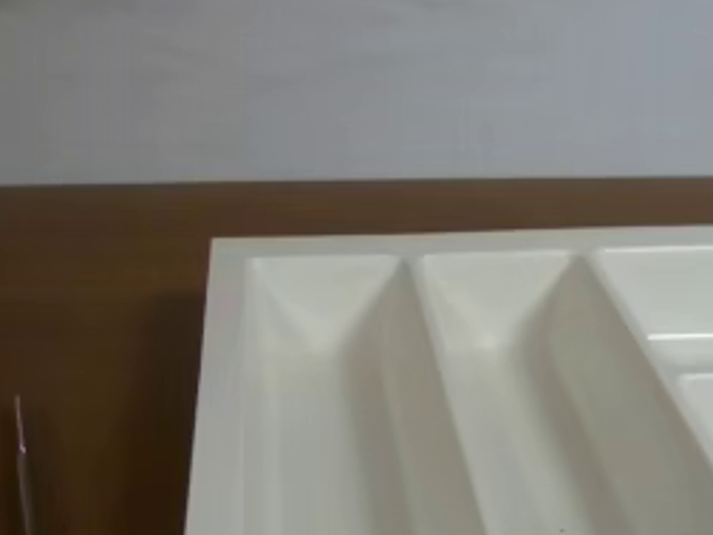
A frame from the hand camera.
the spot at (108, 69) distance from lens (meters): 0.587
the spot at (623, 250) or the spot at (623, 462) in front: spot at (623, 462)
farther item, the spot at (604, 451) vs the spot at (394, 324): spot at (394, 324)
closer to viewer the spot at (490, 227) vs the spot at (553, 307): spot at (553, 307)
